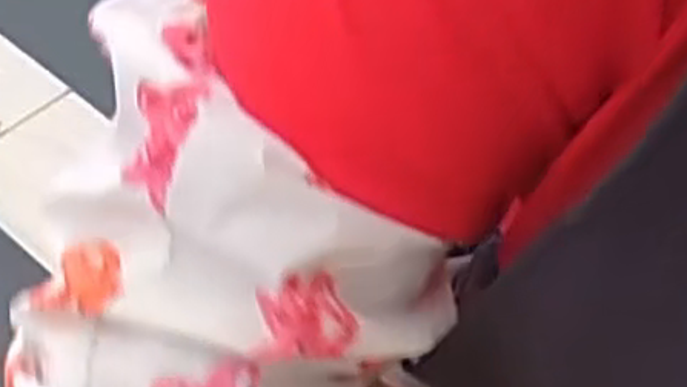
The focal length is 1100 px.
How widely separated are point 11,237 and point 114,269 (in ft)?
0.431

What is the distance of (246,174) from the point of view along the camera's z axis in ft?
0.684

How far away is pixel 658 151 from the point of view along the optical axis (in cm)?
18.4

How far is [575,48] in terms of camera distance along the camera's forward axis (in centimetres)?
20.3

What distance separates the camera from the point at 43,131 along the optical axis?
38.8 cm

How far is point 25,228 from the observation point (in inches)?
13.94

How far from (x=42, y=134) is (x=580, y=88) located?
23.5 cm

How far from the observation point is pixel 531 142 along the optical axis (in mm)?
215

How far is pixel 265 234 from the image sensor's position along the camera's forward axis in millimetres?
211

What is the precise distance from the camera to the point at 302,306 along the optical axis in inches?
8.46

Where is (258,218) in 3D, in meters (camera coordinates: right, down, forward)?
(-0.016, 0.005, 0.211)

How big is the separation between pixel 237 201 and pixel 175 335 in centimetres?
3.4

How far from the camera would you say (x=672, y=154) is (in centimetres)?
18.4

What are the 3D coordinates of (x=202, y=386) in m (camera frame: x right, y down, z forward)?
(-0.029, 0.040, 0.224)

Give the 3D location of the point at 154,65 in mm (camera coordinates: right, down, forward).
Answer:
(-39, -26, 225)

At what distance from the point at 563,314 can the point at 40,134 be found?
23.2 cm
